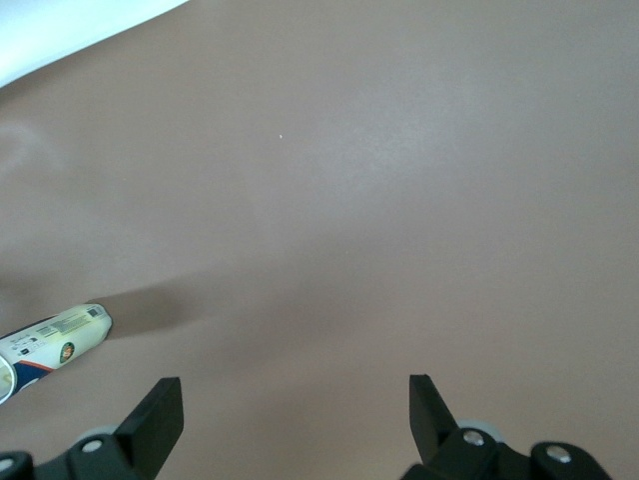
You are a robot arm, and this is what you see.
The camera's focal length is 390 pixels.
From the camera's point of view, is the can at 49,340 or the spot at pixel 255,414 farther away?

The spot at pixel 255,414.

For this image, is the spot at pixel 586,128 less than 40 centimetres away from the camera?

No.

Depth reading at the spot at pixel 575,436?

Approximately 64.4 centimetres.

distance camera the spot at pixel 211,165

Approximately 61.5 centimetres.

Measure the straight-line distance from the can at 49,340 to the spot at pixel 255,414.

Approximately 33.6 centimetres.

